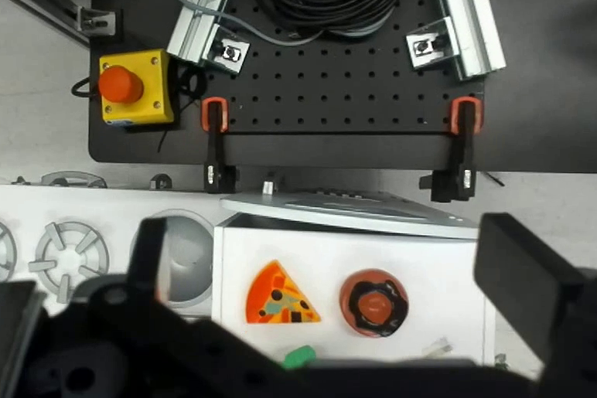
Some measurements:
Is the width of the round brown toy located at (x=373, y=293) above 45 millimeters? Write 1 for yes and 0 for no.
1
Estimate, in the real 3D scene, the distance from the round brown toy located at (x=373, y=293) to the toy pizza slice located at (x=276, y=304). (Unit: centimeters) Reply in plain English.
Between the round brown toy located at (x=373, y=293) and the toy pizza slice located at (x=276, y=304), the distance is 8.9 centimeters.
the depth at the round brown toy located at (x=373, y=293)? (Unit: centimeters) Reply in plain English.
The depth of the round brown toy located at (x=373, y=293) is 50.1 centimeters.
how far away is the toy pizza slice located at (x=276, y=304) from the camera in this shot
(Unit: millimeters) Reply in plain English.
The toy pizza slice located at (x=276, y=304) lies at roughly 529 millimeters from the camera.
